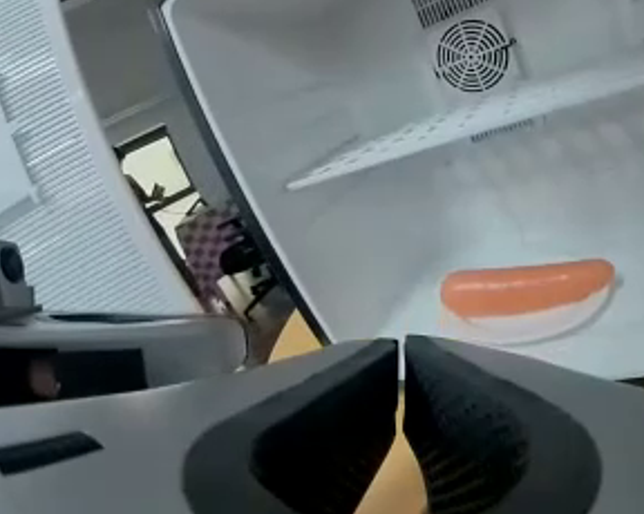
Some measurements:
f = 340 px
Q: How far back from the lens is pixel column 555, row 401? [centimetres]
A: 6.4 cm
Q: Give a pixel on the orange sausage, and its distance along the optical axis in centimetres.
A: column 528, row 284, 28.8 cm
